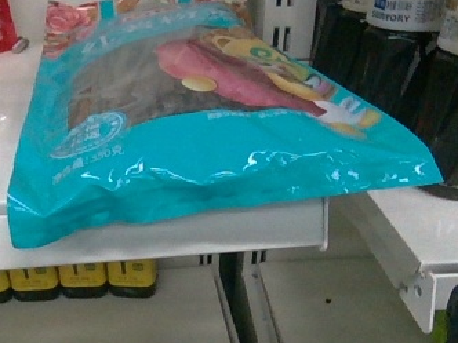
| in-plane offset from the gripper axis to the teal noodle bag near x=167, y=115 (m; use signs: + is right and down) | [-0.006, 0.038] |
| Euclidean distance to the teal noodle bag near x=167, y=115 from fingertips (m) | 0.199 |
